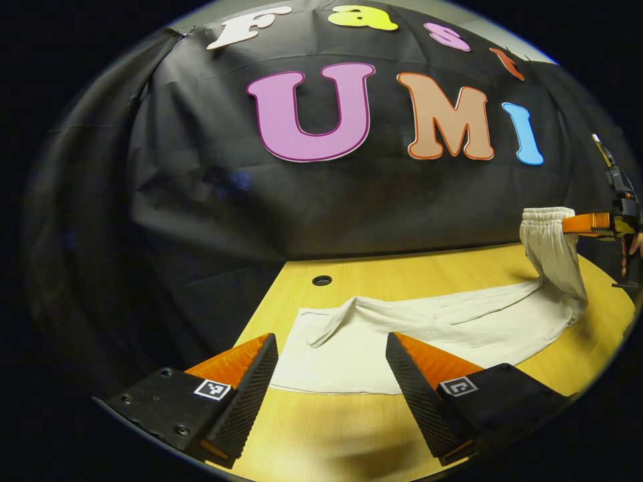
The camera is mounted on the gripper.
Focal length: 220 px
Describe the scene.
A pale garment with a gathered waistband, apparently trousers, lies across a yellowish wooden table, with its right end held up by an orange and black gripper. Another gripper's two jaws reach in from the bottom of the view. Behind the table hangs a black cloth with colourful letters on it.

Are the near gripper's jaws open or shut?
Open, with nothing between them.

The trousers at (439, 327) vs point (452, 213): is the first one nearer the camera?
Yes.

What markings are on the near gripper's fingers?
Each has a small square black-and-white marker.

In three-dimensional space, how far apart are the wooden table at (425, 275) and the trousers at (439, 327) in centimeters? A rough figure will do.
23

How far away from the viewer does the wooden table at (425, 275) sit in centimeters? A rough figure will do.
49

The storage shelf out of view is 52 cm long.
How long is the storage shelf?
The storage shelf is 52 cm long.

